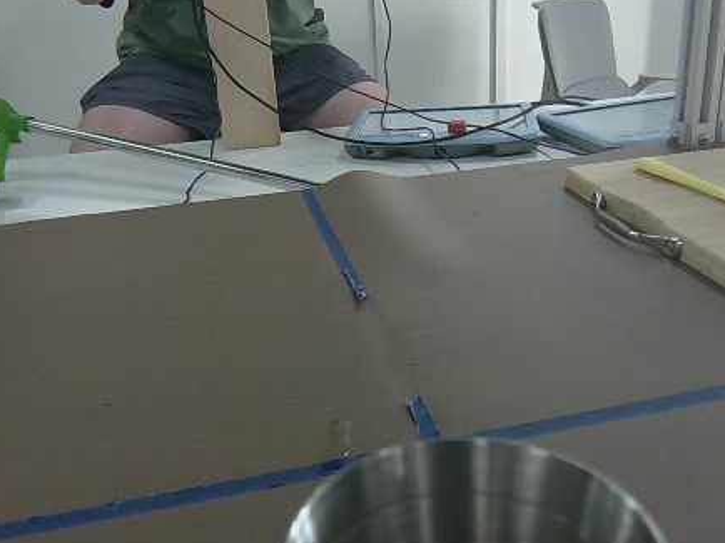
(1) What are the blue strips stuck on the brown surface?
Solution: They are strips of blue tape.
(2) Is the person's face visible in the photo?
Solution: No
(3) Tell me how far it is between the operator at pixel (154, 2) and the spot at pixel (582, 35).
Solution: roughly 4.1 ft
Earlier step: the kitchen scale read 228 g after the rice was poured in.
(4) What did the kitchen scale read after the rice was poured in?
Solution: The kitchen scale read 228 g.
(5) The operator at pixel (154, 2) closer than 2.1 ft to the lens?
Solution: No
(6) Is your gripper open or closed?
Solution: Can't tell, no fingers visible
